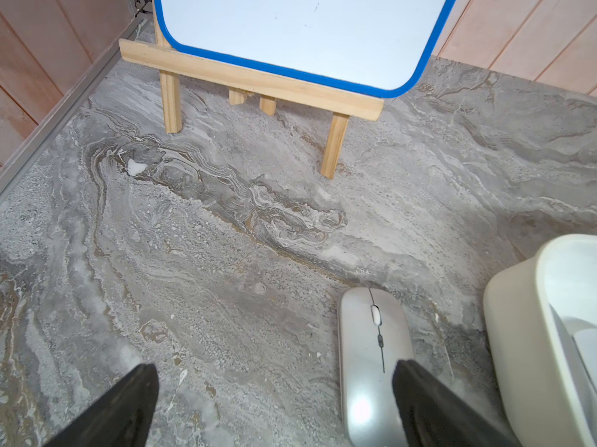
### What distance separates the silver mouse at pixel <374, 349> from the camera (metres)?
0.19 metres

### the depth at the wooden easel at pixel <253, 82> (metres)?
0.20 metres

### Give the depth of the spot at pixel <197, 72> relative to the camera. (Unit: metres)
0.20 metres

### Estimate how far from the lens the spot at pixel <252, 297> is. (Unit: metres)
0.21 metres

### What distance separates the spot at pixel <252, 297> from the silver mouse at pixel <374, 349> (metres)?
0.10 metres

